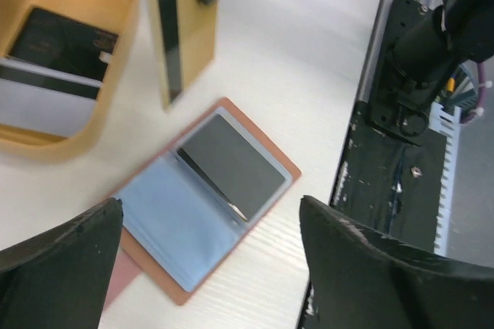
Prompt: Left or right of the gripper: the dark card at (236, 164)?
Response: Right

Prompt: What is the remaining forward travel for the fingers to reach the open card holder at (166, 224)?
Response: Around 4.1 cm

Prompt: My fingers vs the gold credit card at (191, 40): how far apart, left to right?
Response: 0.9 cm left

Prompt: How much reach is still needed along the approach axis to get level with the gold credit card at (191, 40)?
Response: Around 7.2 cm

Prompt: What's the along-axis gap between the gripper tips and the dark card at (236, 164)?
Response: Around 9.3 cm

Prompt: Sideways move to line up with the open card holder at (166, 224), please.
Response: 3.5 cm left

